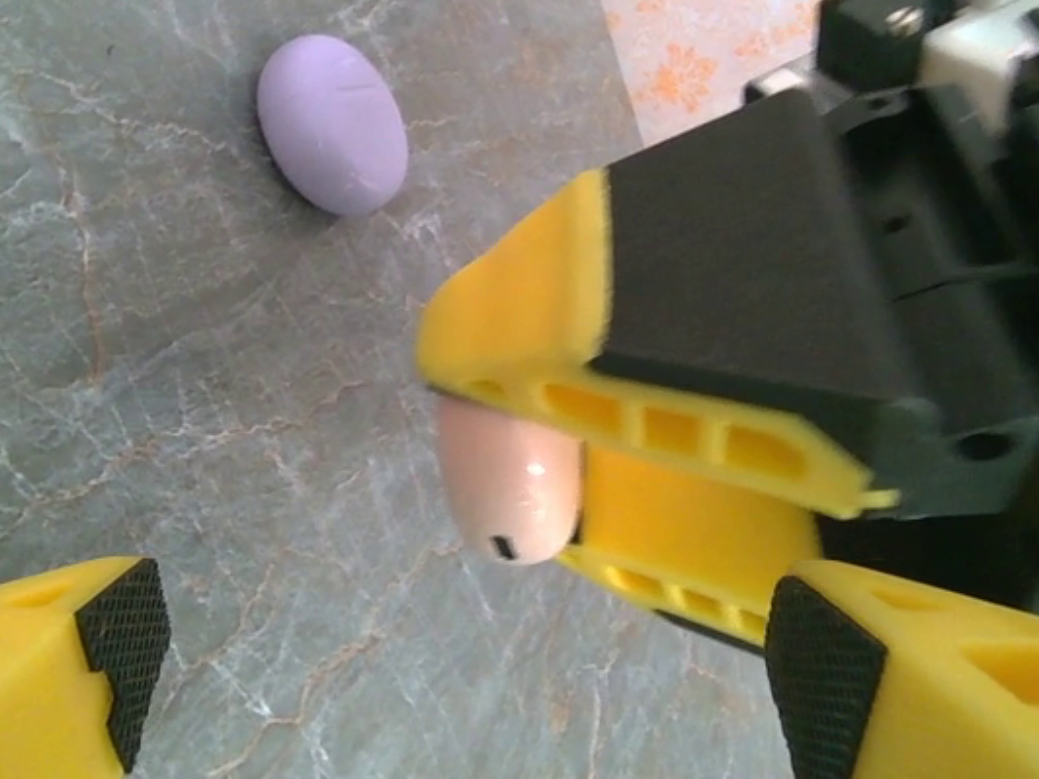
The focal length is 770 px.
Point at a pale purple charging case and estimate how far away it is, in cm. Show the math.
Pixel: (331, 116)
Opposite edges: (290, 41), (374, 209)
Size in the image = √((374 - 290)² + (209 - 41)²) = 188 px
Physical size ≈ 4.8 cm
Distance from the camera = focal length × physical size / size in the image = 770 × 4.8 / 188 = 19.7 cm
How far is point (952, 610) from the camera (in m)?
0.075
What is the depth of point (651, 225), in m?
0.106
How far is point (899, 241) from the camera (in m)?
0.098
